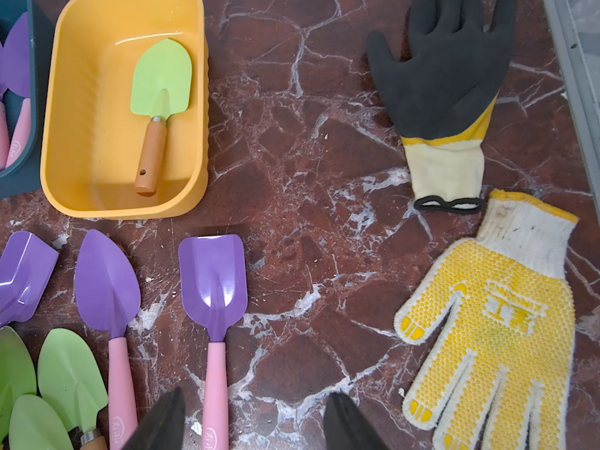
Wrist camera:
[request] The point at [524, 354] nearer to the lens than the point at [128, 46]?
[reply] Yes
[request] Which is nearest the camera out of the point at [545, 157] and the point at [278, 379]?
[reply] point at [278, 379]
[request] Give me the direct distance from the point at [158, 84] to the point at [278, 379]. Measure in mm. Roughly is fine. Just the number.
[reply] 339
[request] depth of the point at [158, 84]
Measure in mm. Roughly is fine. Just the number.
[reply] 348
